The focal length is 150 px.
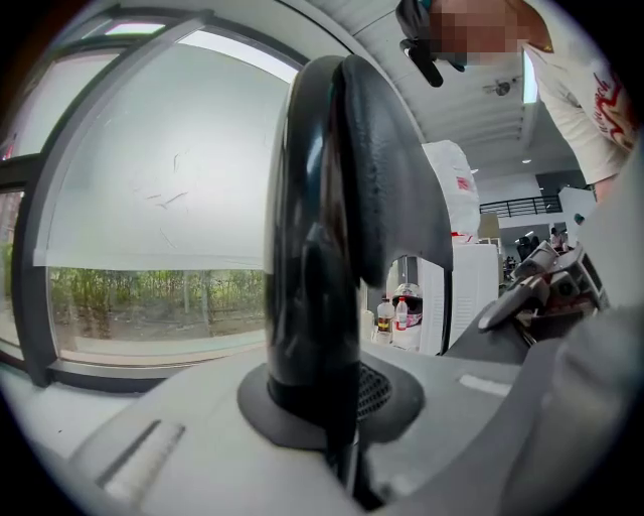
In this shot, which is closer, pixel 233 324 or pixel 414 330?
pixel 233 324

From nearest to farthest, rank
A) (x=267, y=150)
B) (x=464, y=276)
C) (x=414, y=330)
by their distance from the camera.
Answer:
(x=464, y=276)
(x=267, y=150)
(x=414, y=330)

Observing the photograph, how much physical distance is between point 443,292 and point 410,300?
520 mm

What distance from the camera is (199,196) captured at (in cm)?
40.7

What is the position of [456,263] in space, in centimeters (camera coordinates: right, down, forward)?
(45.4, 1.3, 42.8)

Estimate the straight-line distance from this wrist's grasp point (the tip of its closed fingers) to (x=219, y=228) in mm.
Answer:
532

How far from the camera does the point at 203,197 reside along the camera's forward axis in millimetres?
417

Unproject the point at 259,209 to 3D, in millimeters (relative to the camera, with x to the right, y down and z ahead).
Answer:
(-260, -201, 557)

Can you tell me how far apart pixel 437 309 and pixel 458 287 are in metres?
0.112

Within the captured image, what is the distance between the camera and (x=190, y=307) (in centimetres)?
38.3

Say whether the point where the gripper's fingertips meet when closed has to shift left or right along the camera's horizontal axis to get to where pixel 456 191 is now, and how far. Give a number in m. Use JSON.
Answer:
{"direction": "right", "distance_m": 0.490}

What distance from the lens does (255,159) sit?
1.775ft

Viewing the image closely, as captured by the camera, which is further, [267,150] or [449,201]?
[267,150]

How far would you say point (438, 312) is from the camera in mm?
466

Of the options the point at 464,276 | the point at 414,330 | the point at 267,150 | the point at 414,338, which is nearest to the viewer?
the point at 464,276

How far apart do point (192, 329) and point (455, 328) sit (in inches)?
35.22

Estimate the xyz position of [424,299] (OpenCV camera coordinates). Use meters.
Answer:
(0.377, 0.153, 0.508)

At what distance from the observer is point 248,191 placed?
1.724 feet

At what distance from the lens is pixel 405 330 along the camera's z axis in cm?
77.2

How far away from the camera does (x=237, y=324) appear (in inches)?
19.05

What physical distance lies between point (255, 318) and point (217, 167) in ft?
1.931

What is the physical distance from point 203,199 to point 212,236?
0.135 metres

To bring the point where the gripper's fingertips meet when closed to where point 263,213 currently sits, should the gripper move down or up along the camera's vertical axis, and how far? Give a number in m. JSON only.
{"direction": "up", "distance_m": 0.240}

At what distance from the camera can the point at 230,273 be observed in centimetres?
48.1

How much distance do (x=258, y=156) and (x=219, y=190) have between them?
0.774 ft

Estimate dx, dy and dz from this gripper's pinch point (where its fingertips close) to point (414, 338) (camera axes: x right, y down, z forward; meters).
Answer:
(0.479, 0.375, 0.597)
